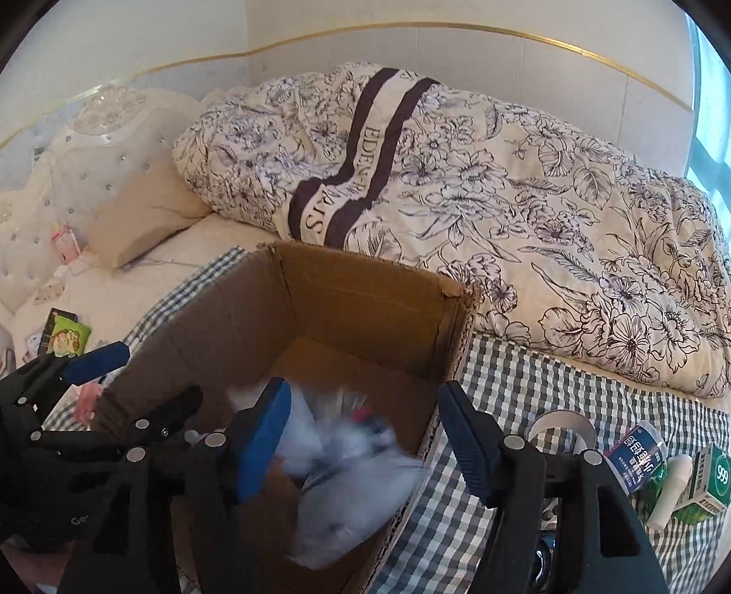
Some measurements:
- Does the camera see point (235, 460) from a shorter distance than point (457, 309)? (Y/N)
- Y
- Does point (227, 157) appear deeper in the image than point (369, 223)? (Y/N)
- Y
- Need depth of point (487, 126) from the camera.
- 52.3cm.
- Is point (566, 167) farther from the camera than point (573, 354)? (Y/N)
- Y
